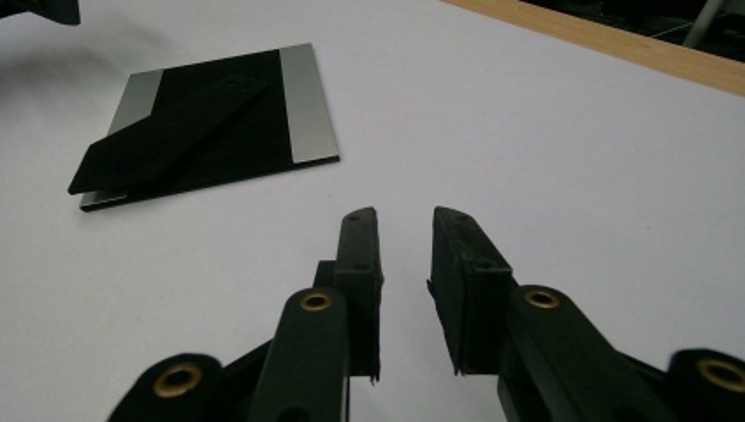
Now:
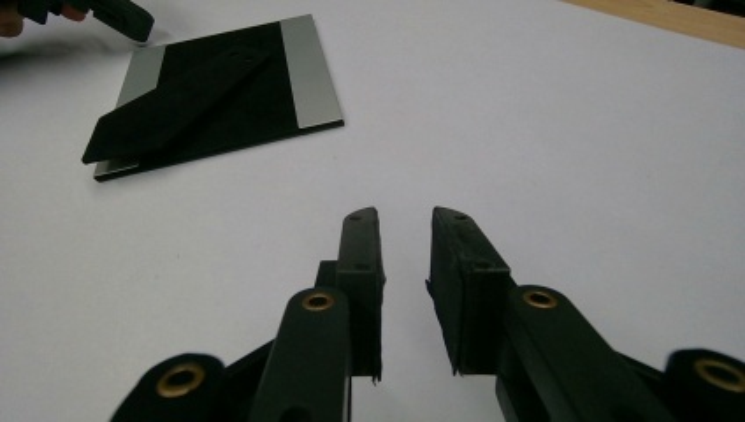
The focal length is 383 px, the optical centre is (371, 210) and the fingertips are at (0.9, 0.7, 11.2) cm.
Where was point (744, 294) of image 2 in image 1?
out of view
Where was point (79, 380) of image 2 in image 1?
out of view
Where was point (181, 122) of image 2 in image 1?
[174, 152]
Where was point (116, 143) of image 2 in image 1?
[106, 172]
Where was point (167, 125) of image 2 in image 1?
[159, 155]
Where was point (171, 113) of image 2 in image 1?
[164, 142]
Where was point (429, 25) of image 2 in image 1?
[429, 59]
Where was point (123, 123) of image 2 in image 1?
[114, 152]
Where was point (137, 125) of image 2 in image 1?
[128, 155]
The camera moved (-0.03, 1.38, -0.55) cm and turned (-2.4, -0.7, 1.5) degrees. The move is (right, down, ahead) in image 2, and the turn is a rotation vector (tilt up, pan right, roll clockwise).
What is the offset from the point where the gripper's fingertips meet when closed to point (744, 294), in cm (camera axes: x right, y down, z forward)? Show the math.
In image 1: out of view, so can't triangulate
Depth by eye ≈ 16.1 cm
Right of the camera = (x - centre x) · depth / focal length = (744 - 371) · 16.1 / 383 = 15.7 cm
Down from the camera = (y - centre y) · depth / focal length = (294 - 210) · 16.1 / 383 = 3.5 cm
Offset = (right, down, depth) - fingertips = (15.7, 3.5, 16.1) - (0.9, 0.7, 11.2) = (14.8, 2.8, 4.9) cm
If I closed now, would that point be between the fingertips? no
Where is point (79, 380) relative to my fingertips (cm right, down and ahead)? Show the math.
In image 1: out of view, so can't triangulate
Depth by eye ≈ 16.0 cm
Right of the camera = (x - centre x) · depth / focal length = (79 - 371) · 16.0 / 383 = -12.2 cm
Down from the camera = (y - centre y) · depth / focal length = (380 - 210) · 16.0 / 383 = 7.1 cm
Offset = (right, down, depth) - fingertips = (-12.2, 7.1, 16.0) - (0.9, 0.7, 11.2) = (-13.1, 6.4, 4.8) cm
If I closed now, would that point be between the fingertips? no
